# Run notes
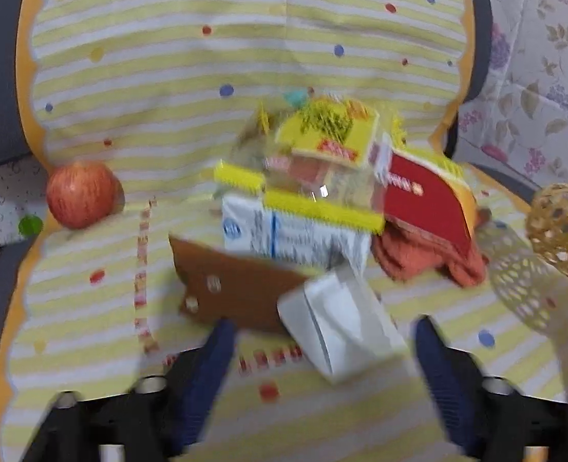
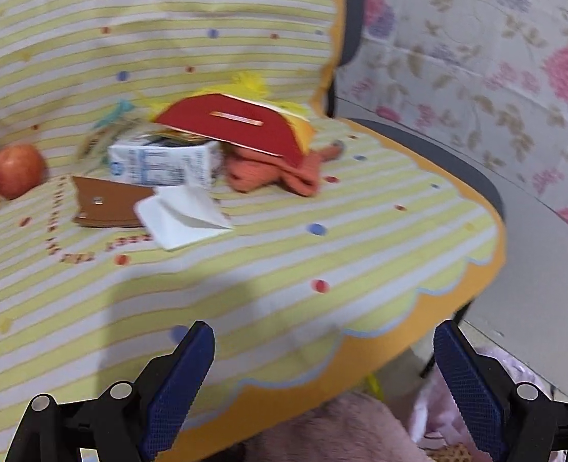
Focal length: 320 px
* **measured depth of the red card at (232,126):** 29.2 centimeters
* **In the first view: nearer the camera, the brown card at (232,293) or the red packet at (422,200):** the brown card
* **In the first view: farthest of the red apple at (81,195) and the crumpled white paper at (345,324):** the red apple
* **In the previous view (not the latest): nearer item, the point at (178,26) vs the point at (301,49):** the point at (178,26)
